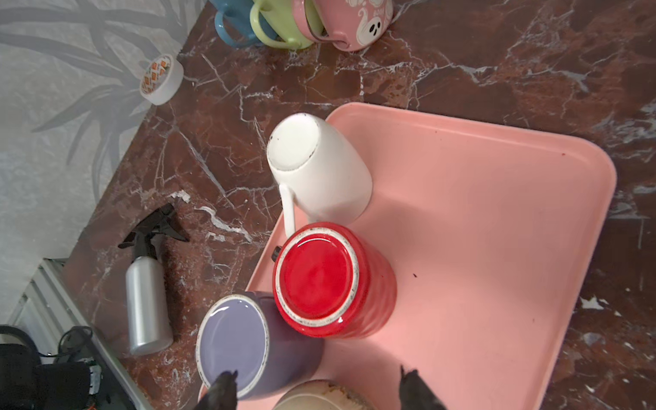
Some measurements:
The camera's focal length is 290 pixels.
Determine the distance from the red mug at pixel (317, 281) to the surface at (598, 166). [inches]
9.3 in.
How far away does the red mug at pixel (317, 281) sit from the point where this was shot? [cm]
21.9 cm.
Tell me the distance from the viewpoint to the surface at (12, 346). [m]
0.308 m.
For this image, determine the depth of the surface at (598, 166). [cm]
24.0 cm.
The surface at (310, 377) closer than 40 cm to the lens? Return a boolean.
True
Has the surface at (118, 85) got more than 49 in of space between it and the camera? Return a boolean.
False
